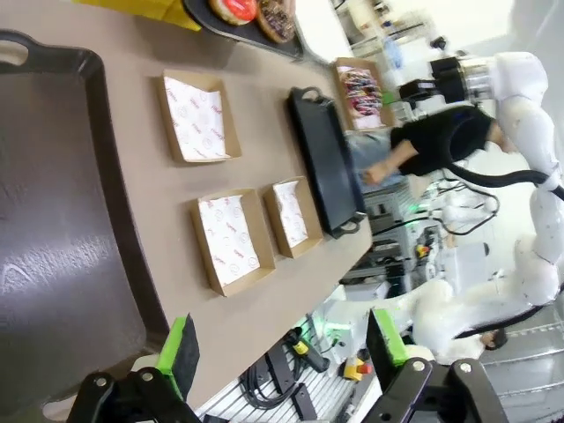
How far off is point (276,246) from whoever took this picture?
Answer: It's roughly 59.0 centimeters from the lens.
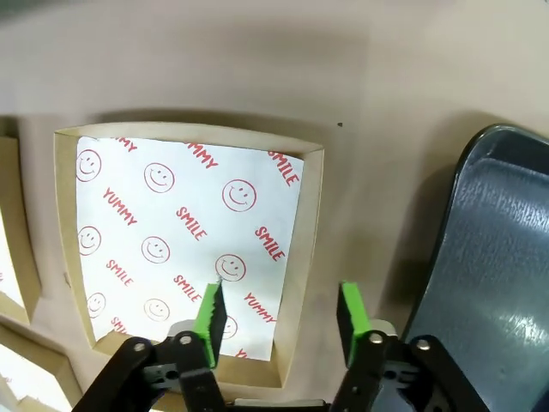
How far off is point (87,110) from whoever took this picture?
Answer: It's roughly 14.9 centimeters from the lens.
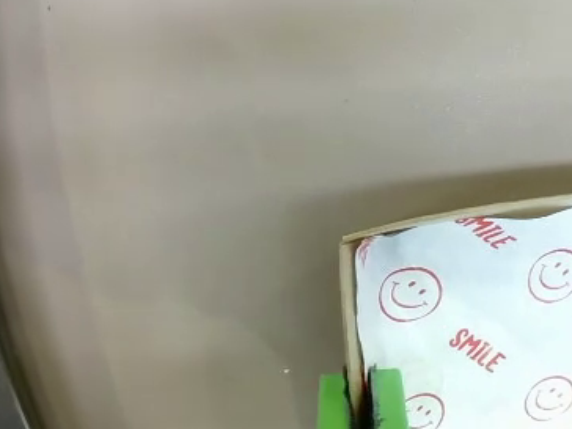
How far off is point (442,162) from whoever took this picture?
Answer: It's roughly 15.4 centimeters from the lens.
